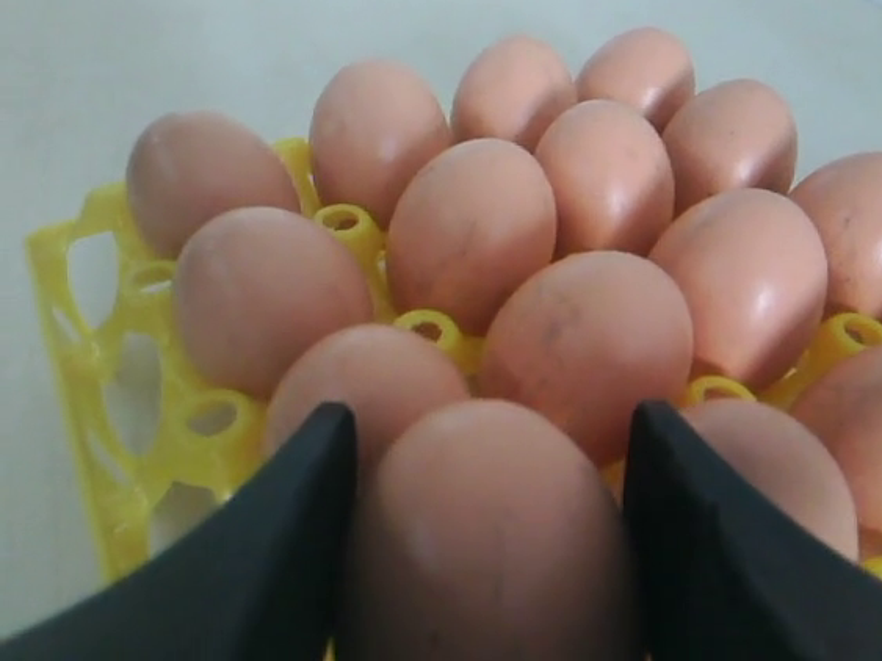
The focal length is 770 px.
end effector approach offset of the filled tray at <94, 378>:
7cm
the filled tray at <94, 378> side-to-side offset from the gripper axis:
left: 10cm
